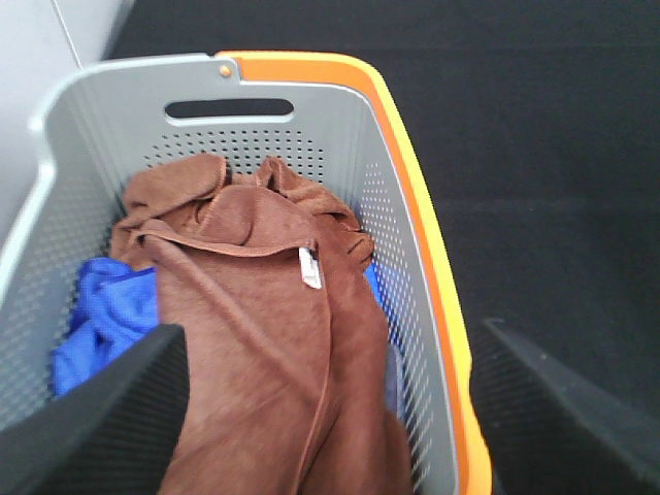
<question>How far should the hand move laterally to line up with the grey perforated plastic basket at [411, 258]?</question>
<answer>Right 5.9 centimetres</answer>
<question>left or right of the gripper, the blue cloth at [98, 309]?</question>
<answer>Left</answer>
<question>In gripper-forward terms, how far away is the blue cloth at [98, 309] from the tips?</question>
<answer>Around 24.1 centimetres</answer>
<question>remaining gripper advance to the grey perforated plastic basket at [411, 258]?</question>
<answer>Around 20.4 centimetres</answer>
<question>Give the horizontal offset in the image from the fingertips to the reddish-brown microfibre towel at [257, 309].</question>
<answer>Left 5.1 centimetres</answer>
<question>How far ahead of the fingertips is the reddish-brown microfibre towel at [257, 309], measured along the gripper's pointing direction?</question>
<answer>Around 24.2 centimetres</answer>
